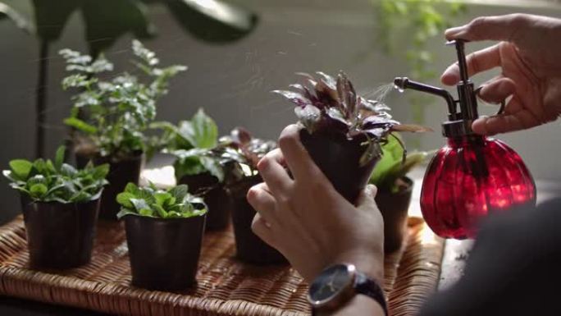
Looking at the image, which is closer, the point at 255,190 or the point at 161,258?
the point at 255,190

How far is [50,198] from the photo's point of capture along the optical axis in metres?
0.86

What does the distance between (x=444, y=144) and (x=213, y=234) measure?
38 centimetres

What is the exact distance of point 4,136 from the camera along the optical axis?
0.99 meters

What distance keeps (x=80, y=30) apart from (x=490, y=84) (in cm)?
60

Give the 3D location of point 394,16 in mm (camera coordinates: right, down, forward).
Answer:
(221, -276, 1413)

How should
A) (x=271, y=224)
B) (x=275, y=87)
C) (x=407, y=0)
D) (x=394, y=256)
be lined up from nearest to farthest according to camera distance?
(x=271, y=224) < (x=275, y=87) < (x=394, y=256) < (x=407, y=0)

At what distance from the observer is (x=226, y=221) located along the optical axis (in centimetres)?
102

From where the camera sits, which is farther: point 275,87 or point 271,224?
point 275,87

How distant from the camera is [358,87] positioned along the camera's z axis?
2.53 ft

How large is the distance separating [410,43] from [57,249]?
0.81 meters

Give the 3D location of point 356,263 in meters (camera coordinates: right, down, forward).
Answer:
(0.06, 0.09, 0.59)

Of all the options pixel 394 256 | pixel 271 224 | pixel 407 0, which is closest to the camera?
pixel 271 224

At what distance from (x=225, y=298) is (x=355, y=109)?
0.27 metres

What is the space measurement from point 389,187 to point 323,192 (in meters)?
0.33

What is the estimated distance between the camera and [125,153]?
1045 mm

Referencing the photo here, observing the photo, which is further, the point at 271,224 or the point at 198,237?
the point at 198,237

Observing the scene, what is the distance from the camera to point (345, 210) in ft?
2.02

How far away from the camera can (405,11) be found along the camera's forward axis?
1.43 m

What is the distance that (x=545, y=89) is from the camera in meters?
0.74

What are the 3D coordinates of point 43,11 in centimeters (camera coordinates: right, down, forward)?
(-34, -21, 105)

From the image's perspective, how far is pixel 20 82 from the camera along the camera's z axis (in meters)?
0.96

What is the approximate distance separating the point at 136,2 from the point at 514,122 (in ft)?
2.14
